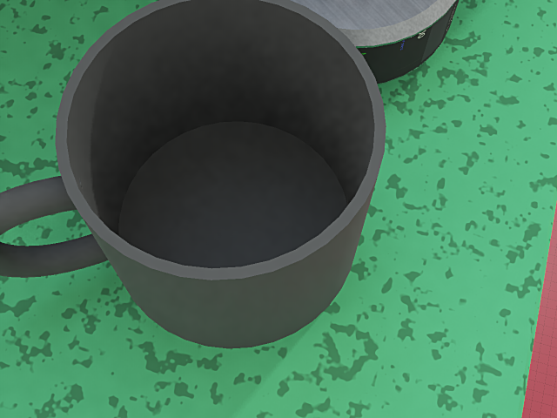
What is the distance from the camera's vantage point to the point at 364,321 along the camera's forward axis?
0.261 meters

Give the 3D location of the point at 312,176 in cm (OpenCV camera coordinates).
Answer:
(1.2, -1.2, 27.7)

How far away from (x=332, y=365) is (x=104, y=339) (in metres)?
0.077

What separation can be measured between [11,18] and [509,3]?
0.657ft

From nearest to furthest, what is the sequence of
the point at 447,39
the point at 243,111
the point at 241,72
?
the point at 241,72 < the point at 243,111 < the point at 447,39

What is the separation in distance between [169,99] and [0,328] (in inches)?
3.77

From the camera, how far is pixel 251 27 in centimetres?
23.1

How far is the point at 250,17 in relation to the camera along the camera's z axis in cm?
22.7

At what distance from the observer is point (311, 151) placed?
0.281 metres

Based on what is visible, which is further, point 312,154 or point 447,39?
point 447,39

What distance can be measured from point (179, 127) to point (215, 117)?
0.014 metres

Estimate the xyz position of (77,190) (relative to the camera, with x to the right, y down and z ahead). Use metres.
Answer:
(-0.051, -0.005, 0.196)

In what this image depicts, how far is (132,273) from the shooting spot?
0.203 meters

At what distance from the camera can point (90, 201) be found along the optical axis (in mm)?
219

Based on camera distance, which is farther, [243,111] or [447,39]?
[447,39]

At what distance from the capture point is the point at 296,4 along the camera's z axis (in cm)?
21.8

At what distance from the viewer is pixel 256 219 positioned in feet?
0.889

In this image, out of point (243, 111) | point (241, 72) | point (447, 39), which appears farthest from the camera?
point (447, 39)

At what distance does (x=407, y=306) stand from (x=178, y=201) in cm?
8.8

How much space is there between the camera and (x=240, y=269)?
18.8cm

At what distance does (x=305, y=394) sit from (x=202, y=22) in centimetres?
12.2

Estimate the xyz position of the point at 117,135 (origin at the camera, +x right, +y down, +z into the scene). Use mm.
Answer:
(-52, -24, 247)
